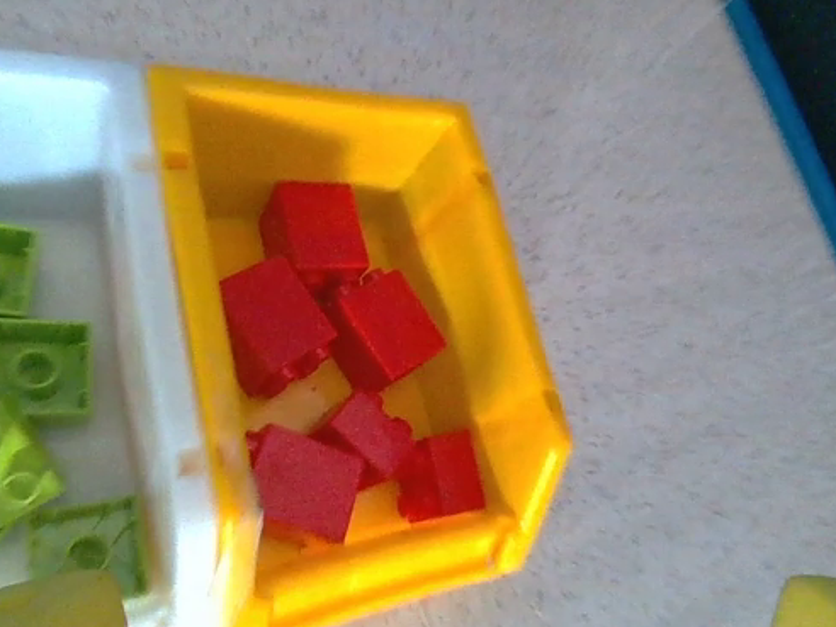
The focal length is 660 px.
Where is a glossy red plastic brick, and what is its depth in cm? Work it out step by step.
Position in the image: (279, 332)
Edge pixels: (244, 271), (298, 378)
Size in the image = sqrt((298 - 244)**2 + (378 - 271)**2) = 120 px
True size ~ 4.4 cm
Distance = focal length * true size / size in the image = 660 * 4.4 / 120 = 24.2 cm
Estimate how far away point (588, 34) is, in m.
0.450
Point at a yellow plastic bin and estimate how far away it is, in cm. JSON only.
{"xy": [235, 136], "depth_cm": 22.7}
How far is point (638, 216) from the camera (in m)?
0.411
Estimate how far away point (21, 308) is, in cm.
21.1
